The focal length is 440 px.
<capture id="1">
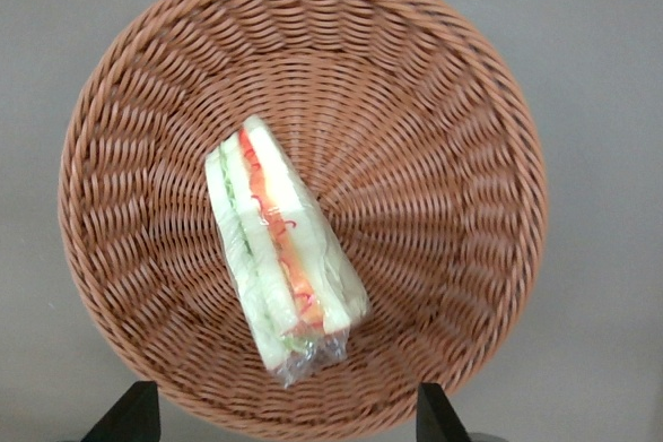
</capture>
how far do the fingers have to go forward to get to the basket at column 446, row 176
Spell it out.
fourteen centimetres
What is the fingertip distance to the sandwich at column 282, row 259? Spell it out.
eight centimetres
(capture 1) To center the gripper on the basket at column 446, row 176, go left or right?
right
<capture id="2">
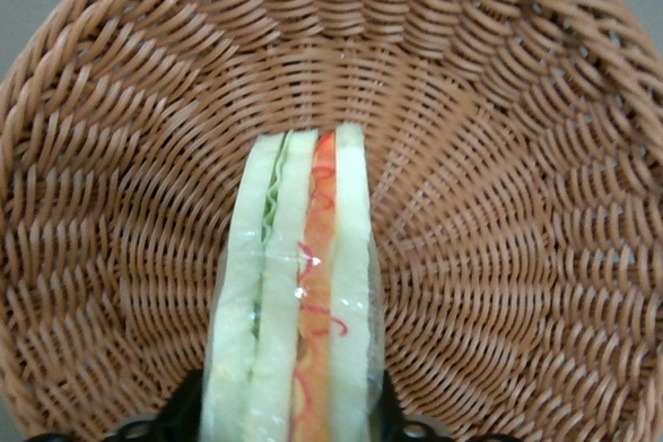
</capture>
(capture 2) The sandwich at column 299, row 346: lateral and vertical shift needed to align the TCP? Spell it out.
right zero centimetres; up three centimetres
